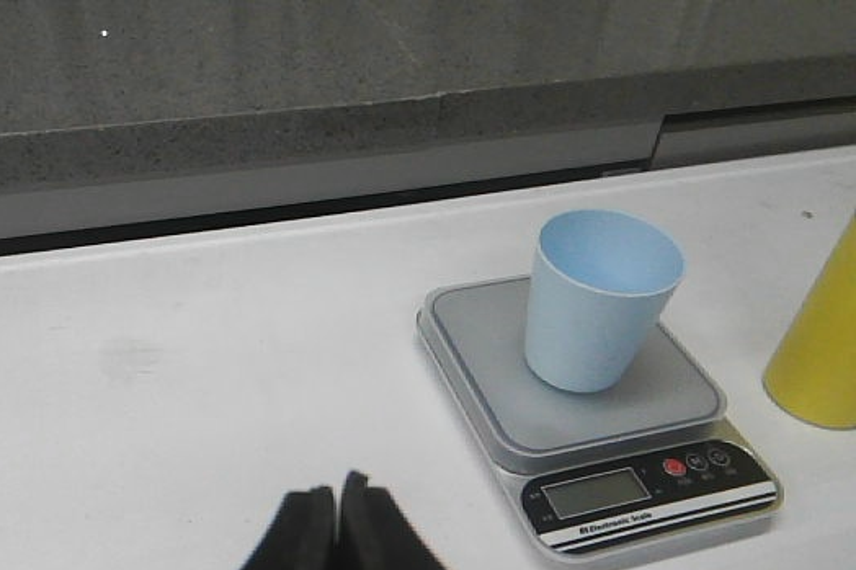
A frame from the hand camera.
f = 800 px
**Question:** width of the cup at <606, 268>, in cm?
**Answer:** ~6.8 cm

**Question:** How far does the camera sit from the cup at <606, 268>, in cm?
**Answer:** ~45.9 cm

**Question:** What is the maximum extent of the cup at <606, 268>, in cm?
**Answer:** ~10.0 cm

